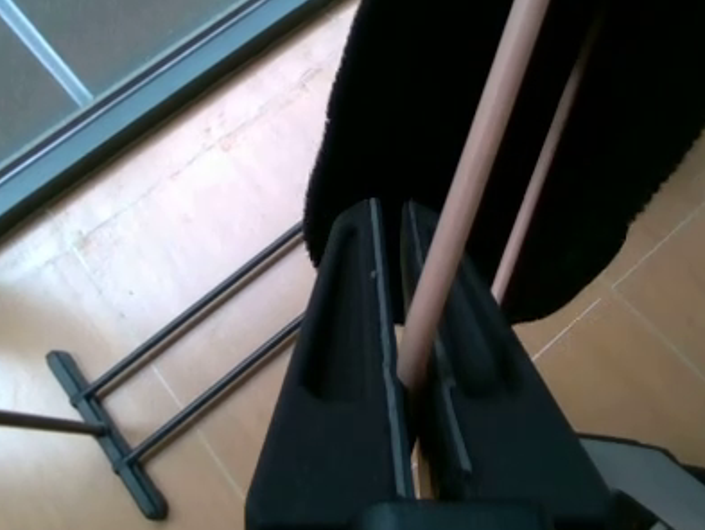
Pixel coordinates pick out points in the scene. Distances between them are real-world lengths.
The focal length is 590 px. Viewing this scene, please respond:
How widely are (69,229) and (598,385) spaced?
115.0cm

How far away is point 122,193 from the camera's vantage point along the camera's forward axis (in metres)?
1.29

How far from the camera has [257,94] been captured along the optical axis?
1357mm

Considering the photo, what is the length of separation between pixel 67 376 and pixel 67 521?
0.887ft

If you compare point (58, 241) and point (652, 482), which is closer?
point (652, 482)

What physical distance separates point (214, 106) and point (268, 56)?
18.1 cm

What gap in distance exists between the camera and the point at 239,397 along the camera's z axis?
115.6cm

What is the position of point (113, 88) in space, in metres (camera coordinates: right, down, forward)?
(-0.538, -0.397, 1.290)

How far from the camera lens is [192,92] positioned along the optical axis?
4.391 ft

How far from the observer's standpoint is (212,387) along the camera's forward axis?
3.782ft

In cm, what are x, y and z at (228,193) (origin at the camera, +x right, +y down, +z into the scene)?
(-27.6, -16.1, 128.5)

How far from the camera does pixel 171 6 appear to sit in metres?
1.23

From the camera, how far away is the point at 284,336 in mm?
1175

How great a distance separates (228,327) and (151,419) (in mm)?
231

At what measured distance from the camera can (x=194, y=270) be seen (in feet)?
4.05

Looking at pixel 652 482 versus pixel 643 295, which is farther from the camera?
pixel 643 295

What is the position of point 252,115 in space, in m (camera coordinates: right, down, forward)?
(-0.235, -0.347, 1.341)

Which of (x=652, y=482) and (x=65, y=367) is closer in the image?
(x=652, y=482)

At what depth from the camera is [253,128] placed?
4.363ft

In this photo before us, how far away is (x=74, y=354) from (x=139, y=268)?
216 mm

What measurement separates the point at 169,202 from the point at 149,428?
1.574ft
